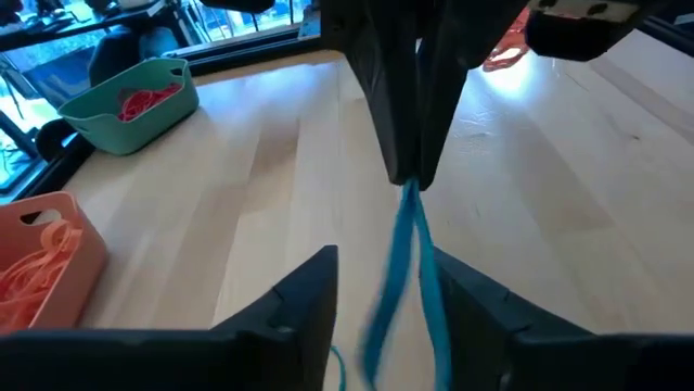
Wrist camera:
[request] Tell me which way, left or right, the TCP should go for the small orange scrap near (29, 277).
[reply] left
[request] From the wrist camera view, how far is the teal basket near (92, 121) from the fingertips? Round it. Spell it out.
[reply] forty-two centimetres
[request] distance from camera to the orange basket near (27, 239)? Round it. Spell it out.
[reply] twenty-nine centimetres
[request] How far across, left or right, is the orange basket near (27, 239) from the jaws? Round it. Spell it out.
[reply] left by twenty-eight centimetres
